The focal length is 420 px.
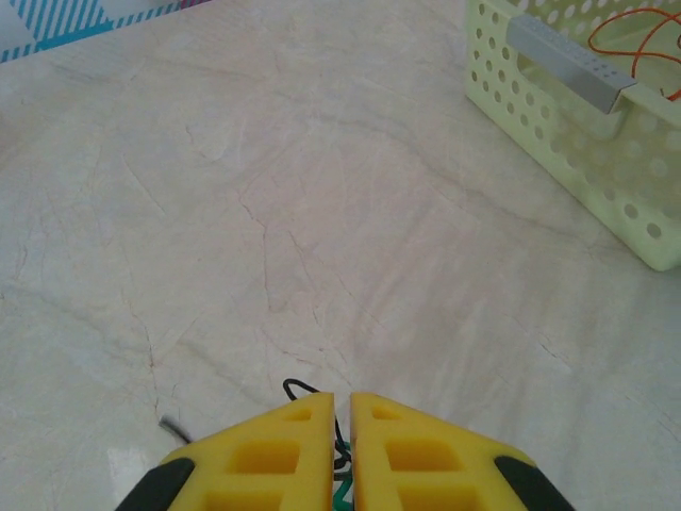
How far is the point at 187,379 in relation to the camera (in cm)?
21.0

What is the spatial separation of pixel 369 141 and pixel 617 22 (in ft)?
0.753

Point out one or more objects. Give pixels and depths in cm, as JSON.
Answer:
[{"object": "green basket", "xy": [532, 105], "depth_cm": 25.1}]

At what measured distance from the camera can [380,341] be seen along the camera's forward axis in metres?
0.212

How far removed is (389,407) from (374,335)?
0.133 m

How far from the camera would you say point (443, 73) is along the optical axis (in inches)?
13.59

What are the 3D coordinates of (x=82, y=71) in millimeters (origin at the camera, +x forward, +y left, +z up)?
(412, 252, 184)

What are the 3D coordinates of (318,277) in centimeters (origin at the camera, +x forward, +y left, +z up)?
(23.8, 1.0, -1.2)

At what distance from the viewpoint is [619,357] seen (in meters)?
0.194

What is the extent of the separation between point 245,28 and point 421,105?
0.751ft

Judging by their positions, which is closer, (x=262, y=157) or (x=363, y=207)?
(x=363, y=207)

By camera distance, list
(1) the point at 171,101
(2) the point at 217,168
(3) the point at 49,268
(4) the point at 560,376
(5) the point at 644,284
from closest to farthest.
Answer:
1. (4) the point at 560,376
2. (5) the point at 644,284
3. (3) the point at 49,268
4. (2) the point at 217,168
5. (1) the point at 171,101

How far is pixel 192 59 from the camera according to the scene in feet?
1.327

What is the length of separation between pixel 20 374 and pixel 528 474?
0.835 feet

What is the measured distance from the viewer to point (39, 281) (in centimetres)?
25.7

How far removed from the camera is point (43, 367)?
221 millimetres

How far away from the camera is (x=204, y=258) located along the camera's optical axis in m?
0.255
